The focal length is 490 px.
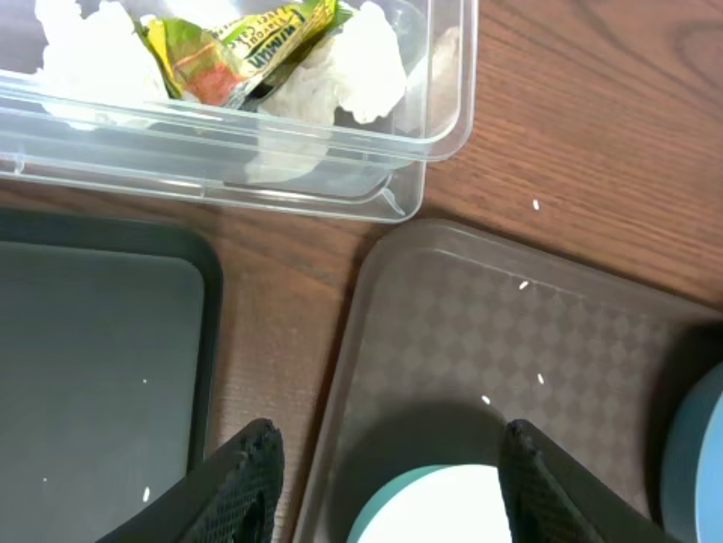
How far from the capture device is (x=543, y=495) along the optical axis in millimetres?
71

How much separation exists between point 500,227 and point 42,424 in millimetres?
267

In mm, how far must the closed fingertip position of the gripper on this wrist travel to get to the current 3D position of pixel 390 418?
183

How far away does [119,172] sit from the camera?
25.3 cm

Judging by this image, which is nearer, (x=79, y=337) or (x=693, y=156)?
(x=79, y=337)

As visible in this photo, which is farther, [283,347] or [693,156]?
[693,156]

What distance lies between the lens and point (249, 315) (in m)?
0.26

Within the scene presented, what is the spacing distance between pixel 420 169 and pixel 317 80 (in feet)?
0.26

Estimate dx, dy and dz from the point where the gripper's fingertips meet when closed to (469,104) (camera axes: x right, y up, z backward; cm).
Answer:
(4.0, 10.1, -10.1)

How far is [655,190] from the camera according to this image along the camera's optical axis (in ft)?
1.12

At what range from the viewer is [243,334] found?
0.26 meters

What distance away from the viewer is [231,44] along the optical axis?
261 mm

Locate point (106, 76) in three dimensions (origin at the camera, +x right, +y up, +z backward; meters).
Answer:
(-0.109, 0.083, -0.213)

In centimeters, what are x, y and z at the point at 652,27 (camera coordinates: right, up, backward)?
(22.4, 18.7, -36.1)

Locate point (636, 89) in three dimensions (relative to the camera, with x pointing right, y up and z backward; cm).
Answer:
(20.4, 13.4, -35.0)

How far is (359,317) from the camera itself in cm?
27.3

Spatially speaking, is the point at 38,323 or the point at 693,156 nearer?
the point at 38,323

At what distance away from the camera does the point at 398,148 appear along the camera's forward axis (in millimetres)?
188

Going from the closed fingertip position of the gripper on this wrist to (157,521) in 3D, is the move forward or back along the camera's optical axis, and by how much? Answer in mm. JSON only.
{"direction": "back", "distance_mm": 35}

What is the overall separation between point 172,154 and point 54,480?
0.16m

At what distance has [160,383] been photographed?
24.7cm

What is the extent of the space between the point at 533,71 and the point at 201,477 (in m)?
0.34

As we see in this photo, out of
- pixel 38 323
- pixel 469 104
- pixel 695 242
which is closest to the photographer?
pixel 469 104

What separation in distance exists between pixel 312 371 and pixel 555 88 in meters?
0.25

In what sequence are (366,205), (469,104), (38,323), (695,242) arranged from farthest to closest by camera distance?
1. (695,242)
2. (366,205)
3. (38,323)
4. (469,104)

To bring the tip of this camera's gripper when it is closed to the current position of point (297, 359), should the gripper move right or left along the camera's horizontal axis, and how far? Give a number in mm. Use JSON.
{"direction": "left", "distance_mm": 38}

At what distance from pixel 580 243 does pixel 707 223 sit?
11.7 cm
